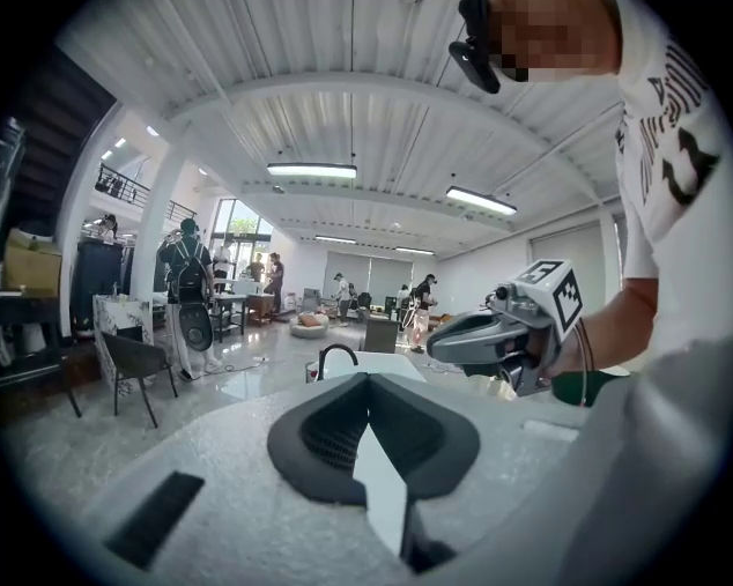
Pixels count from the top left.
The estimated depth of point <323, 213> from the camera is 3.955 metres.
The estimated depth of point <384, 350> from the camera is 2.606 metres.
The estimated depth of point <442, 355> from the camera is 0.174 metres.
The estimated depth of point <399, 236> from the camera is 4.775 metres.
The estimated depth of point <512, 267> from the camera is 3.263 metres.
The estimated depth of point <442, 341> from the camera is 0.181 metres.
